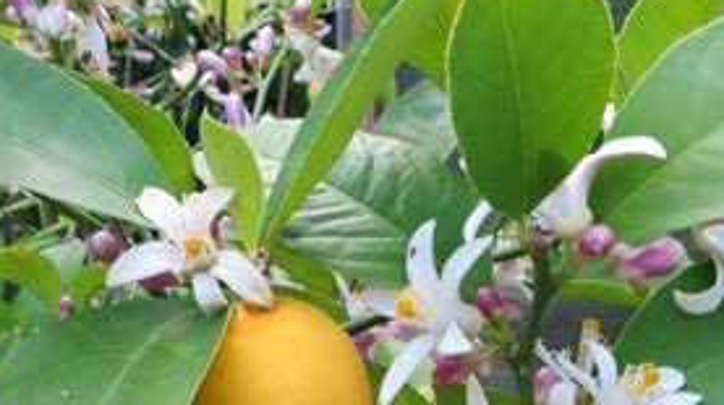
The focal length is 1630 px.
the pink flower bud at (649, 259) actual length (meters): 0.02
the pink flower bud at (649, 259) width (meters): 0.01
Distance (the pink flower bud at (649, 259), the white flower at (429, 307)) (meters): 0.06
